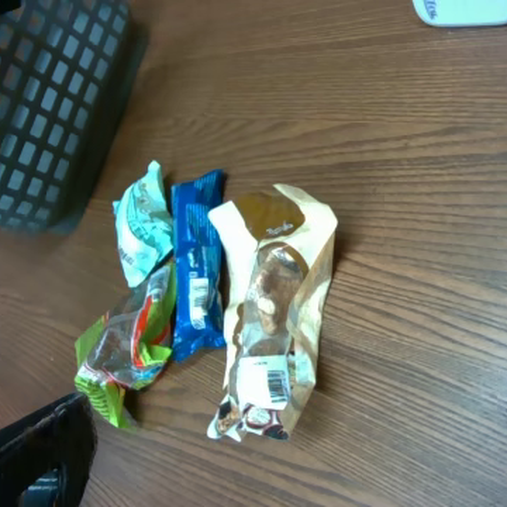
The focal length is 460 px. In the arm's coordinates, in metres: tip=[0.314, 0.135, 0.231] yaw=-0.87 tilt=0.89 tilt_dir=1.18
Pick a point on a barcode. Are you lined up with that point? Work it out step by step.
Barcode: at (275, 375)
Spot straight below the gripper: (499, 412)
Error right in the picture ≈ -0.145 m
Error up in the picture ≈ 0.025 m
Picture right, in the arm's axes = (cos(yaw), sin(yaw)) = (cos(-0.87), sin(-0.87)) = (0.645, -0.764)
Picture up, in the arm's axes = (-sin(yaw), cos(yaw)) = (0.764, 0.645)
Move = error right * picture right + error up * picture up = -0.145 * (0.645, -0.764) + 0.025 * (0.764, 0.645) = (-0.074, 0.127) m
New position = tip + move = (0.314, 0.135) + (-0.074, 0.127) = (0.240, 0.262) m
Length of the move = sqrt((-0.074)^2 + 0.127^2) = 0.147 m
Lined up (within 0.02 m)? 0.147 >= 0.02, so no
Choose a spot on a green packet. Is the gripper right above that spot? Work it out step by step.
Green packet: at (124, 351)
Spot straight below the gripper: (499, 412)
Error right in the picture ≈ -0.314 m
Error up in the picture ≈ 0.050 m
Picture right, in the arm's axes = (cos(yaw), sin(yaw)) = (cos(-0.87), sin(-0.87)) = (0.645, -0.764)
Picture up, in the arm's axes = (-sin(yaw), cos(yaw)) = (0.764, 0.645)
Move = error right * picture right + error up * picture up = -0.314 * (0.645, -0.764) + 0.050 * (0.764, 0.645) = (-0.164, 0.272) m
New position = tip + move = (0.314, 0.135) + (-0.164, 0.272) = (0.150, 0.407) m
Length of the move = sqrt((-0.164)^2 + 0.272^2) = 0.318 m
Lined up (within 0.02 m)? 0.318 >= 0.02, so no
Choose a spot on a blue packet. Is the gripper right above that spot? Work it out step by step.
Blue packet: at (196, 195)
Spot straight below the gripper: (499, 412)
Error right in the picture ≈ -0.261 m
Error up in the picture ≈ 0.205 m
Picture right, in the arm's axes = (cos(yaw), sin(yaw)) = (cos(-0.87), sin(-0.87)) = (0.645, -0.764)
Picture up, in the arm's axes = (-sin(yaw), cos(yaw)) = (0.764, 0.645)
Move = error right * picture right + error up * picture up = -0.261 * (0.645, -0.764) + 0.205 * (0.764, 0.645) = (-0.012, 0.332) m
New position = tip + move = (0.314, 0.135) + (-0.012, 0.332) = (0.302, 0.467) m
Length of the move = sqrt((-0.012)^2 + 0.332^2) = 0.332 m
Lined up (within 0.02 m)? 0.332 >= 0.02, so no
